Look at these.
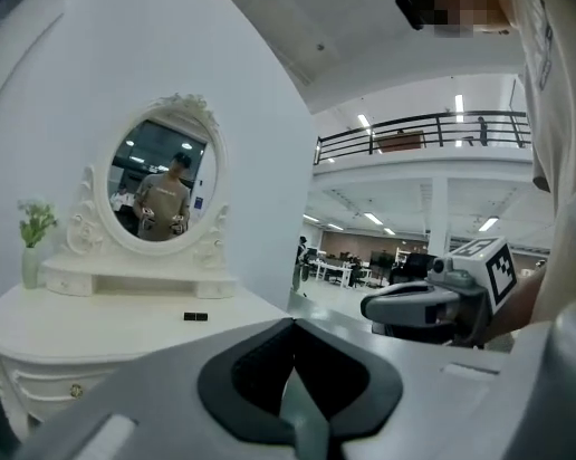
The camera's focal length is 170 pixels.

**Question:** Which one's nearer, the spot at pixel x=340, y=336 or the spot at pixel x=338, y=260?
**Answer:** spot at pixel x=340, y=336

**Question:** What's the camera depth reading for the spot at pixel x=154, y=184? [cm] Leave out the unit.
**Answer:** 61

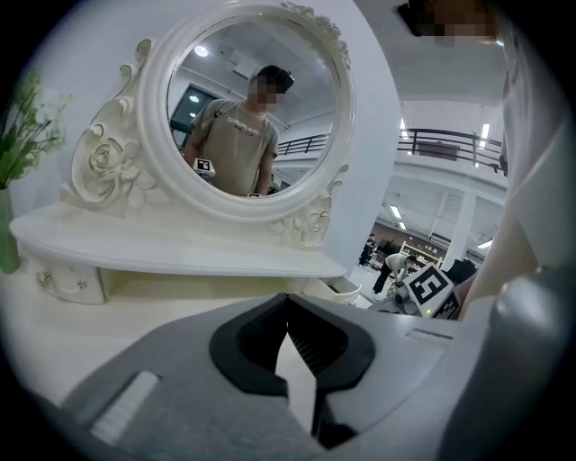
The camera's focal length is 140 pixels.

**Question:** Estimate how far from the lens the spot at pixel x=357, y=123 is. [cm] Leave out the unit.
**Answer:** 41

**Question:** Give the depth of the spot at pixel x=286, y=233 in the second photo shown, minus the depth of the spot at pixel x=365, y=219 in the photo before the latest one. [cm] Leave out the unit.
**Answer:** -435

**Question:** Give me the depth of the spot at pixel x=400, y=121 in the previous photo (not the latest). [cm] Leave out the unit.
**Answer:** 267

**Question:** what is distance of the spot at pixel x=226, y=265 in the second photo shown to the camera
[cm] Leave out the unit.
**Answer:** 20

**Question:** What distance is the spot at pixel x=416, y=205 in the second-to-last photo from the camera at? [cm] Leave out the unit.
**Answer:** 345

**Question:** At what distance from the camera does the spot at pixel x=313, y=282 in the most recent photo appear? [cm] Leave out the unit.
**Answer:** 33

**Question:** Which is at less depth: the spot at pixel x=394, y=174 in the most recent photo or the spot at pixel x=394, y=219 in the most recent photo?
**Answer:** spot at pixel x=394, y=174 in the most recent photo

